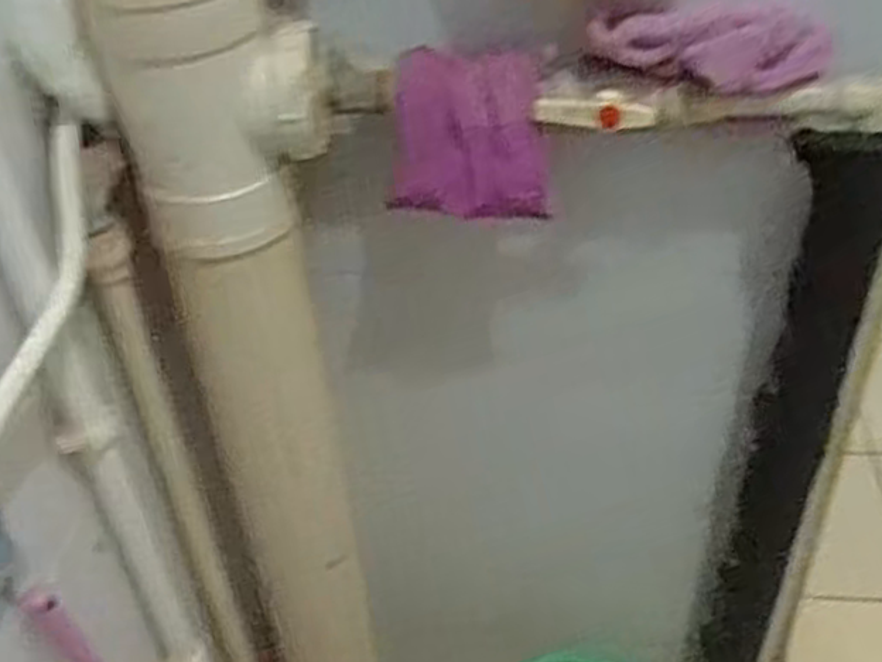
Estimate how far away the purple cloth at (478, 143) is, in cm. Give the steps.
Edge pixels: (468, 53), (468, 219)
Actual size ≈ 12.4 cm
Size in pixels = 219 − 53 = 166 px
Focal length ≈ 1030 px
Depth = focal length × actual size / size in pixels = 1030 × 12.4 / 166 = 76.9 cm
